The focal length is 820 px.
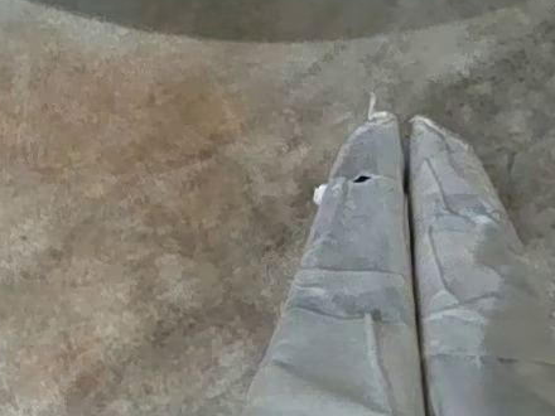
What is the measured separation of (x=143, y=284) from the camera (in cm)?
61.0

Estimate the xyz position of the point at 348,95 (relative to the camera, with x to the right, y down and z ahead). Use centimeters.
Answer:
(5.5, -8.7, 62.4)

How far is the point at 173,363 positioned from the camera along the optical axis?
0.602 metres

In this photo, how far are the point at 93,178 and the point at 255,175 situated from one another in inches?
4.76

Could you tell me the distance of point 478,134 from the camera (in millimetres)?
618

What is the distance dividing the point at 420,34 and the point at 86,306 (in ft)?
1.073

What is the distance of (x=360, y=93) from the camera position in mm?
624

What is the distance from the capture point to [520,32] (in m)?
0.628

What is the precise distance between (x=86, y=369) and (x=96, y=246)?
90 millimetres

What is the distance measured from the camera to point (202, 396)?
599 mm

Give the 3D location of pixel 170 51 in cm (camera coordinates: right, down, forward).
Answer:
(-8.1, -12.2, 63.2)

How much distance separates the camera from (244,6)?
63.5 cm

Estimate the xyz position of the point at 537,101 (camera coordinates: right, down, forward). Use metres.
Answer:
(0.203, -0.083, 0.621)

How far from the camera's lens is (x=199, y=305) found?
607 millimetres

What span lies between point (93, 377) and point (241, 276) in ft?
0.421

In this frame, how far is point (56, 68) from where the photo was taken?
2.073 feet
